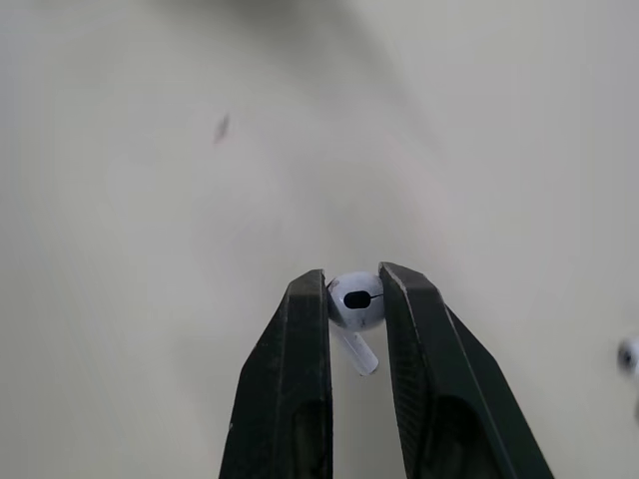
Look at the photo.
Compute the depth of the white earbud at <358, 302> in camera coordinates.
Roughly 9.6 cm.

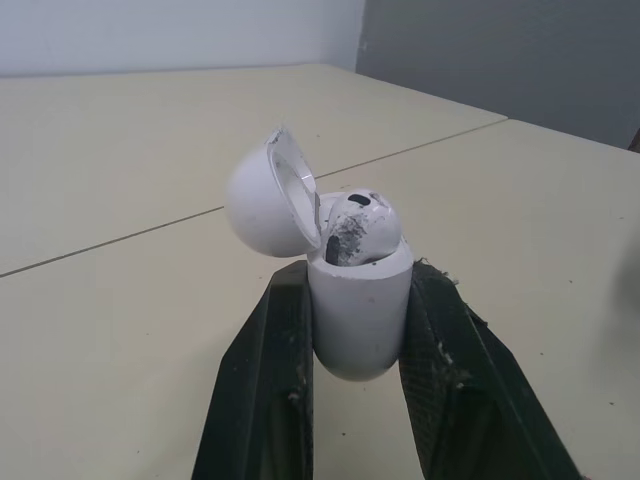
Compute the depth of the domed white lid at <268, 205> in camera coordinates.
Roughly 6.6 cm.

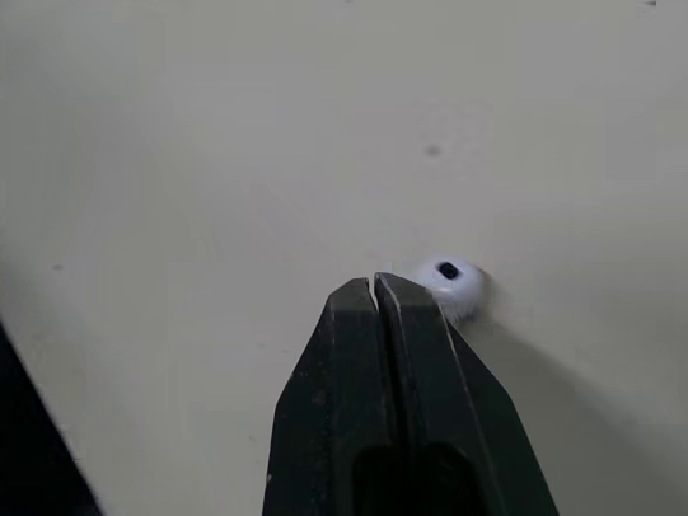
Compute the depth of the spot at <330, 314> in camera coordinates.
Roughly 7.8 cm.

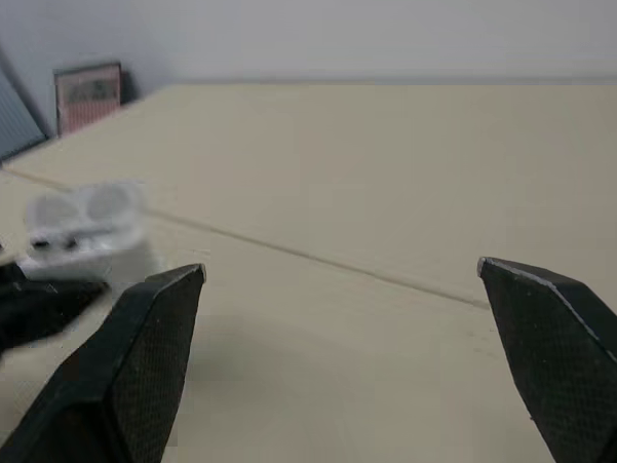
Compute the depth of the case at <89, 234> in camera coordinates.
Roughly 18.8 cm.

